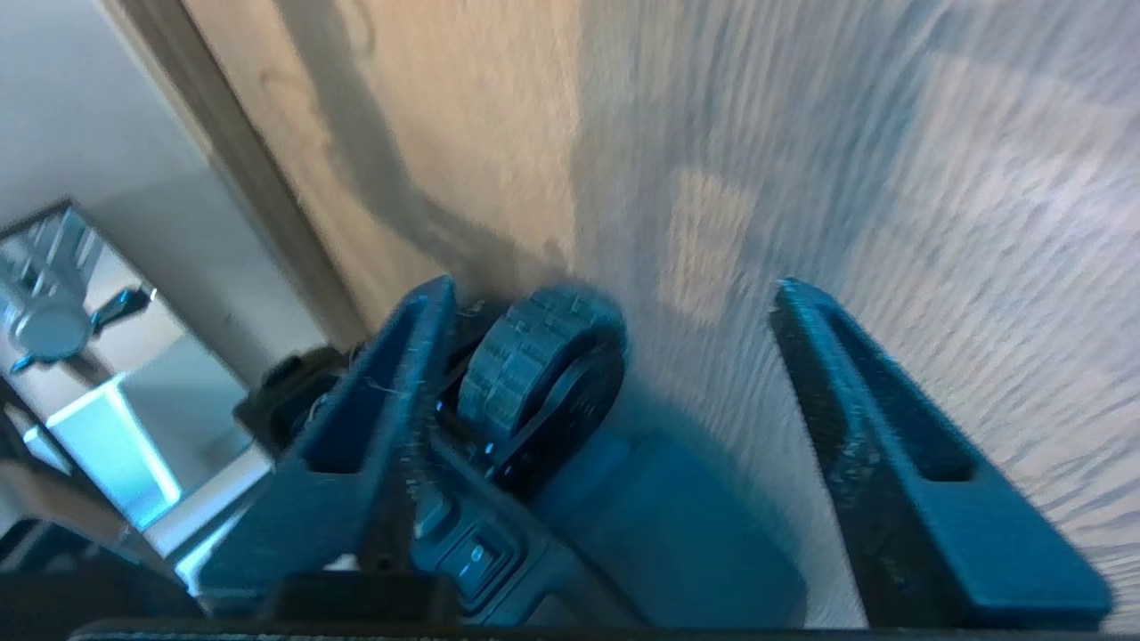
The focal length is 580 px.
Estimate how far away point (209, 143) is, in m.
0.739
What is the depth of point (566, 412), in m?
0.406
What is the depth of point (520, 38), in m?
0.329
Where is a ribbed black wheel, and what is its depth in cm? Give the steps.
Pixel: (564, 323)
Edge pixels: (458, 414), (601, 299)
Size in the image = √((601 - 458)² + (414 - 299)²) = 184 px
Actual size ≈ 13.5 cm
Depth = focal length · actual size / size in the image = 580 · 13.5 / 184 = 42.6 cm
